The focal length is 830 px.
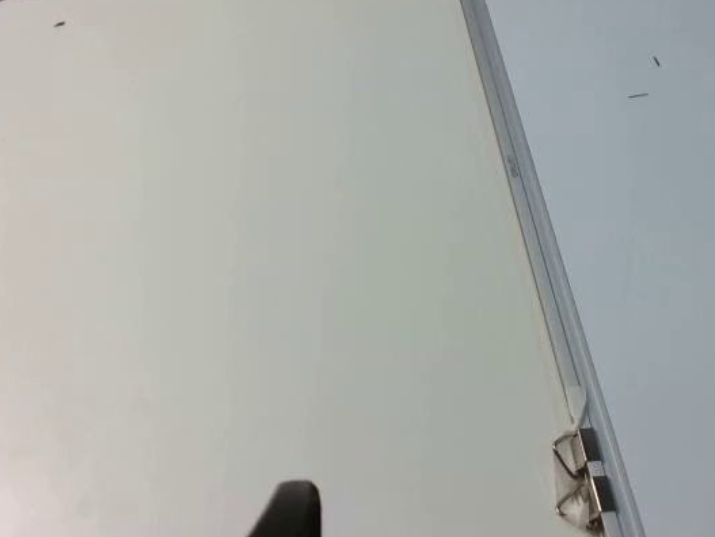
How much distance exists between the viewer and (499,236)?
53.2 cm

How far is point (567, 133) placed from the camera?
0.580 m

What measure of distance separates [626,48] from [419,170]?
7.61 inches

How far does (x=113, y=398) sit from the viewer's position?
1.562 feet

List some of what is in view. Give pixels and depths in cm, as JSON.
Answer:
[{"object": "whiteboard", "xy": [681, 232], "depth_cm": 51.3}]

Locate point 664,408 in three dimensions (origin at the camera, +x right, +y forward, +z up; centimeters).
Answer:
(16.1, 43.7, -7.4)

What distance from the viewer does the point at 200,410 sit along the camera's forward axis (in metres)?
0.466

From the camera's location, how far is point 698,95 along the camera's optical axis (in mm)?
592

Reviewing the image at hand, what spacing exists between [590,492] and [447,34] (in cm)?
40.5

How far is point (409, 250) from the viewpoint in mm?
532

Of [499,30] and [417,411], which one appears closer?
[417,411]

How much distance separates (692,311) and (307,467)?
23.5cm

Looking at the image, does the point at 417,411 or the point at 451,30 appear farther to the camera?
the point at 451,30

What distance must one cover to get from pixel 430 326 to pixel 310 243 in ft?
0.341

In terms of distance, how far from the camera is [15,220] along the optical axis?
0.579 metres

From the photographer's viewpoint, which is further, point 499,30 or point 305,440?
point 499,30

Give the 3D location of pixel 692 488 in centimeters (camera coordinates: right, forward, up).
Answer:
(16.4, 40.7, -10.8)

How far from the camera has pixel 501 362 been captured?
0.470 metres
